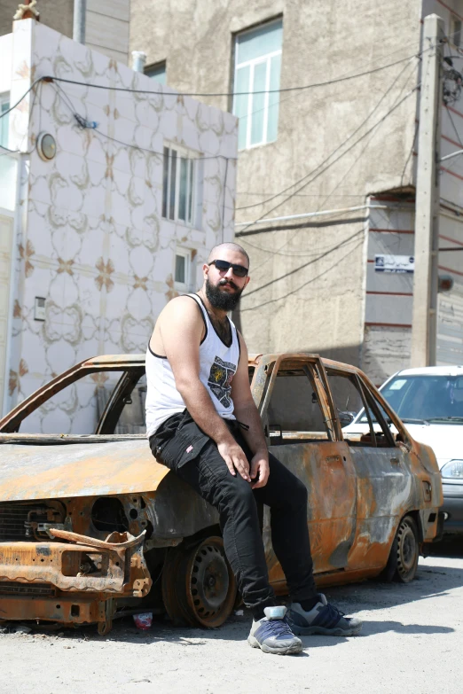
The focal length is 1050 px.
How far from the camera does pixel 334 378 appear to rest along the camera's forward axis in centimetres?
1767

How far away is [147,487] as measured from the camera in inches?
193

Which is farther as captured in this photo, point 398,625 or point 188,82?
point 188,82

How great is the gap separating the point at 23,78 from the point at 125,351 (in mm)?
4572

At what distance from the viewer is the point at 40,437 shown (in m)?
6.46

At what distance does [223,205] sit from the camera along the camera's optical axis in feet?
65.1

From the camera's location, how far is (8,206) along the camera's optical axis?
15281mm

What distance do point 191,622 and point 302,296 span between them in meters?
17.6

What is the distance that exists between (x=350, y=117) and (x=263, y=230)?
10.3ft

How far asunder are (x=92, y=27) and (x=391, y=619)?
15885 mm

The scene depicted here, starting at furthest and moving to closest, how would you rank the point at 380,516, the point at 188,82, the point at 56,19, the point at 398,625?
the point at 188,82, the point at 56,19, the point at 380,516, the point at 398,625

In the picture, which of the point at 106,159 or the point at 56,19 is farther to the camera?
the point at 56,19

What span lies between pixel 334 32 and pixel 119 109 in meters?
7.18

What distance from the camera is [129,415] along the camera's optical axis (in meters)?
8.08

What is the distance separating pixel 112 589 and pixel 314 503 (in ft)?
5.40

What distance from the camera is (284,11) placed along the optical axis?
2333 centimetres

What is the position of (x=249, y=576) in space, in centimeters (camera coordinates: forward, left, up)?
(485, -8, -106)

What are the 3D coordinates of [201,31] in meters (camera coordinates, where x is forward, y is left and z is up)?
(25.17, 0.71, 7.56)

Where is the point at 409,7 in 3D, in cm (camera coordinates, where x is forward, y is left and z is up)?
(2119, -358, 685)

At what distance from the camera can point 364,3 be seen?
22.0 m

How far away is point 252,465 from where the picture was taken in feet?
17.0

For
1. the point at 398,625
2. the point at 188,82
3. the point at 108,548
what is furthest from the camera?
the point at 188,82
